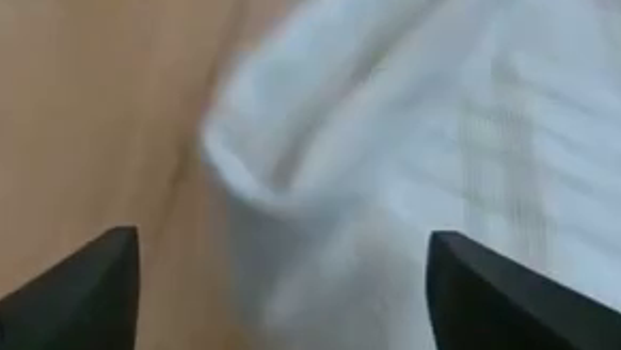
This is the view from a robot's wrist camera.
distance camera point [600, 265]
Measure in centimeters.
Maybe 20 centimeters.
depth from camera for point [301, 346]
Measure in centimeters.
Looks like 14 centimeters.
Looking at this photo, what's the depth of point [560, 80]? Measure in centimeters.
Depth: 25 centimeters.
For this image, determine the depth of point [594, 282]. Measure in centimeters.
It's roughly 19 centimeters from the lens.
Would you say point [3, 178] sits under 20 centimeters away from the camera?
Yes
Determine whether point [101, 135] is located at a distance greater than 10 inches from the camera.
No
